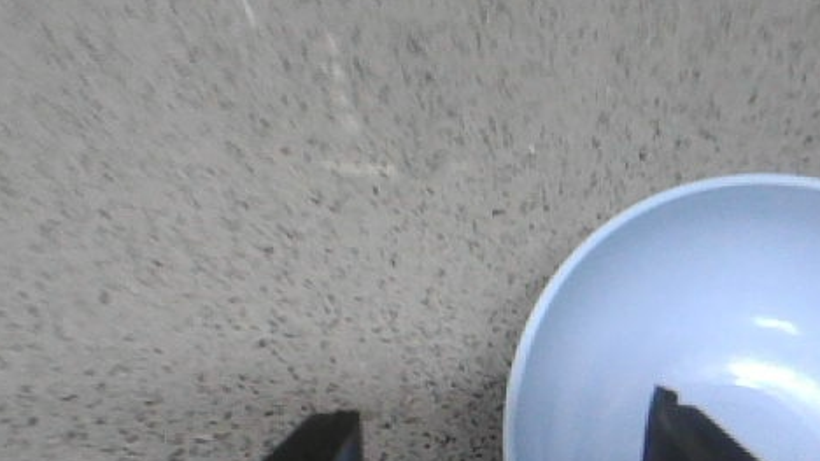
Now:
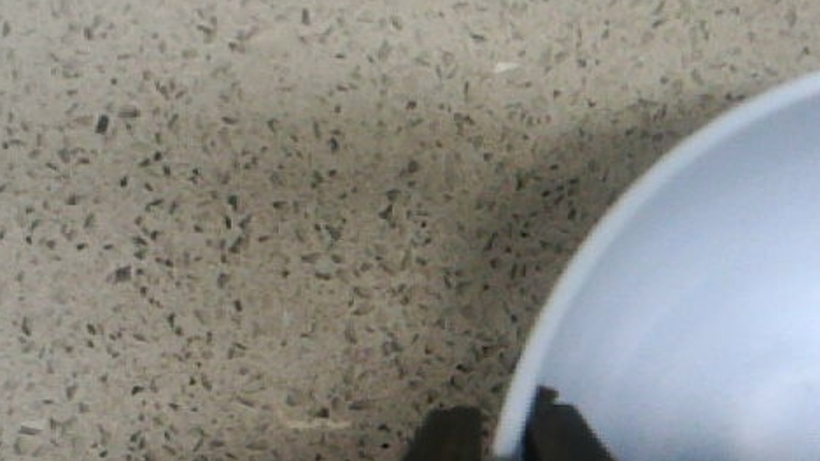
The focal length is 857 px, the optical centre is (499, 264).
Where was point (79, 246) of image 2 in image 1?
[237, 329]
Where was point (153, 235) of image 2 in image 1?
[282, 321]
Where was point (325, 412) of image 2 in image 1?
[389, 426]
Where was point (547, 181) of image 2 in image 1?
[527, 280]
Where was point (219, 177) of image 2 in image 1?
[322, 286]
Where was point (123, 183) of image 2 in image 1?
[264, 291]
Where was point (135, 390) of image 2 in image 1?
[270, 415]
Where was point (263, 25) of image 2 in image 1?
[349, 197]
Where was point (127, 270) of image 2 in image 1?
[265, 343]
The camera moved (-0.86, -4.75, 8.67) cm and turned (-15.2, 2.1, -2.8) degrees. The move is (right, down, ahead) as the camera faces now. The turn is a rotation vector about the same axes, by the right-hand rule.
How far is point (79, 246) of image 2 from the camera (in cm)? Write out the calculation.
Same point in image 1: (237, 329)
Lens distortion: small
Without the rotation = (237, 329) rotated by (15.2, -2.1, 2.8) degrees = (200, 85)
Disparity in y = 85 − 246 = -161 px
Pixels from centre = 85 − 264 = -179 px
Depth = (focal length × move down − pixels from centre × move ahead) ÷ disparity = (857 × (-4.75) − (-179) × 8.67) ÷ (-161) = (-4070.75 − (-1551.93)) ÷ (-161) = -2518.82 ÷ (-161) = 15.6 cm
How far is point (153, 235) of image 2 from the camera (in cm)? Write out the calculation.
Same point in image 1: (282, 321)
Lens distortion: small
Without the rotation = (282, 321) rotated by (15.2, -2.1, 2.8) degrees = (247, 79)
Disparity in y = 79 − 235 = -156 px
Pixels from centre = 79 − 264 = -185 px
Depth = (focal length × move down − pixels from centre × move ahead) ÷ disparity = (857 × (-4.75) − (-185) × 8.67) ÷ (-156) = (-4070.75 − (-1603.95)) ÷ (-156) = -2466.8 ÷ (-156) = 15.8 cm
